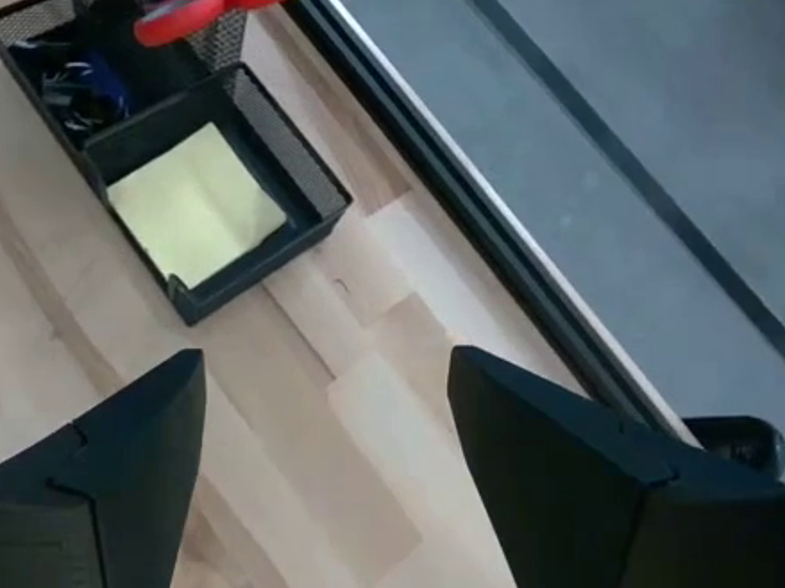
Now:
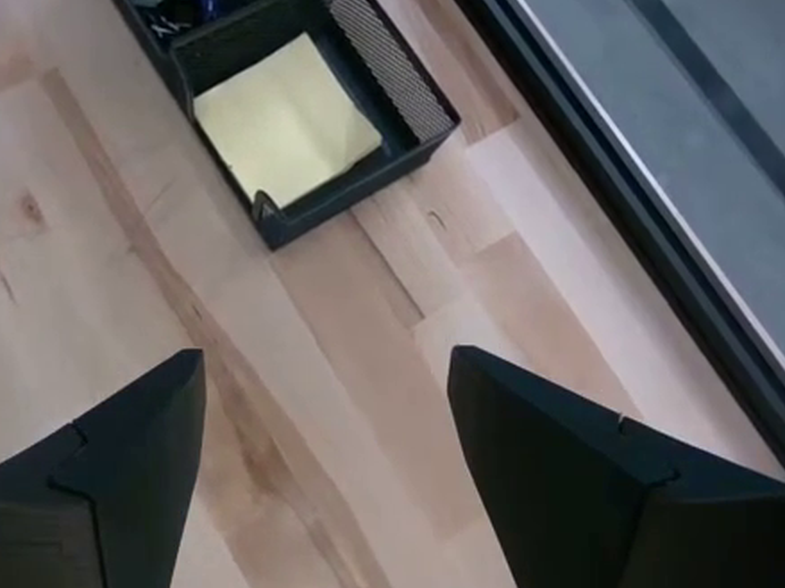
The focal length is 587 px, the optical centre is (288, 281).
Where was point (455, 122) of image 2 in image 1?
[348, 202]
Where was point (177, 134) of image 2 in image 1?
[94, 221]
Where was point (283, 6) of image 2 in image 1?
[190, 101]
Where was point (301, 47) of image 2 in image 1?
[208, 135]
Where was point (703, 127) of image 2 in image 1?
[596, 171]
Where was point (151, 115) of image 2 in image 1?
[68, 204]
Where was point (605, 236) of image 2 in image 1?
[493, 291]
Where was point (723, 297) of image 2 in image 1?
[597, 340]
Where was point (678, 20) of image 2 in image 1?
[565, 77]
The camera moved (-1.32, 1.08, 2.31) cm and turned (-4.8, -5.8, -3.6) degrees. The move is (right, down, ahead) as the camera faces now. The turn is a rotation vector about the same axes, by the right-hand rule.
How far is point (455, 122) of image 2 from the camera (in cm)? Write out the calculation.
Match in image 1: (348, 202)
Lens distortion: small
Without the rotation = (348, 202) rotated by (4.8, 5.8, 3.6) degrees = (417, 155)
Shift in x = 417 - 455 = -38 px
Pixels from centre = 417 - 288 = 129 px
Depth = (focal length × move right - pixels from centre × move ahead) / shift = (587 × (-1.32) - 129 × 2.31) / (-38) = (-774.84 - 297.99) / (-38) = -1072.83 / (-38) = 28.2 cm
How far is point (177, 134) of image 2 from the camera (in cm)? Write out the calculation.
Match in image 1: (94, 221)
Lens distortion: small
Without the rotation = (94, 221) rotated by (4.8, 5.8, 3.6) degrees = (162, 163)
Shift in y = 163 - 134 = 29 px
Pixels from centre = 163 - 281 = -118 px
Depth = (focal length × move down - pixels from centre × move ahead) / shift = (587 × 1.08 - (-118) × 2.31) / 29 = (633.96 - (-272.58)) / 29 = 906.54 / 29 = 31.3 cm
